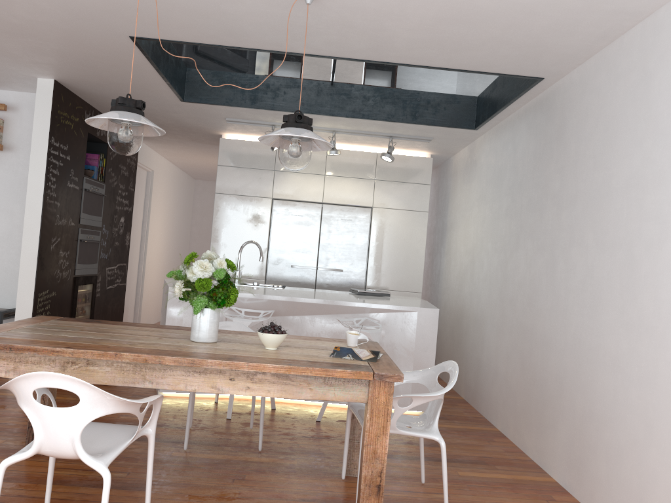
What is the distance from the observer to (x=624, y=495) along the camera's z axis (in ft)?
8.88

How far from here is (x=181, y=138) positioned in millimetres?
7027

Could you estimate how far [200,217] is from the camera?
36.1 feet

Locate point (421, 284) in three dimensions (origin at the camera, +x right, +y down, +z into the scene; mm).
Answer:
(962, 372, 6540)

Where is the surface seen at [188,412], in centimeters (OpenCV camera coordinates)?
(-86, 94, 339)

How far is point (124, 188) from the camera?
22.7ft

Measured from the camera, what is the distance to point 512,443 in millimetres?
4105

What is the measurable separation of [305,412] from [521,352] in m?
1.67

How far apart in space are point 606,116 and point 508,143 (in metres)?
1.62

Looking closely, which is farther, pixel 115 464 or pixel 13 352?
pixel 115 464

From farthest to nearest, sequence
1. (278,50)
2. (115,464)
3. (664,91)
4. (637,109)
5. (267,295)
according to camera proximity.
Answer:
(267,295) → (278,50) → (115,464) → (637,109) → (664,91)

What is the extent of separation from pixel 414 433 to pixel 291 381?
0.75 m

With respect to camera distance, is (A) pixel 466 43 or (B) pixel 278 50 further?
(B) pixel 278 50

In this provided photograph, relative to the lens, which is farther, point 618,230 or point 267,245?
point 267,245

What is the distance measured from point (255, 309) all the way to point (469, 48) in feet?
8.15

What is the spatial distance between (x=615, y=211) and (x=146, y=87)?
3771 millimetres

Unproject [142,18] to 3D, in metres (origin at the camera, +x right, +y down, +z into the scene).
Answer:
(-1.14, -1.37, 3.42)

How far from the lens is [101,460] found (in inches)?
83.1

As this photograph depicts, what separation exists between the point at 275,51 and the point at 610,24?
197cm

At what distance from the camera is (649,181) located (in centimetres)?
273

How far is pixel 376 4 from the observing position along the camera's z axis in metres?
2.97

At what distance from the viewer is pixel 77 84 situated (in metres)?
5.00

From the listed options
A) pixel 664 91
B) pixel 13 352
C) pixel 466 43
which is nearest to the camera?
pixel 13 352
